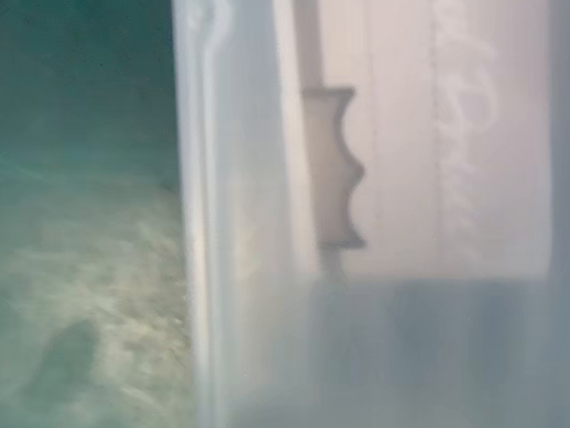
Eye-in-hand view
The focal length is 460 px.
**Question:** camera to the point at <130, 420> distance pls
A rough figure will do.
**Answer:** Somewhere near 14cm.

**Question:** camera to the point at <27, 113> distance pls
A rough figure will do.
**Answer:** Somewhere near 13cm.

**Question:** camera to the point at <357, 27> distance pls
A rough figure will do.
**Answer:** Somewhere near 8cm.

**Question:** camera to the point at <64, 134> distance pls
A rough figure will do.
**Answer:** Somewhere near 13cm.

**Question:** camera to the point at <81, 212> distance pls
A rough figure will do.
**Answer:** Somewhere near 13cm.

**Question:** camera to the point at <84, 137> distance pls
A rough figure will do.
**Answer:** Somewhere near 13cm.

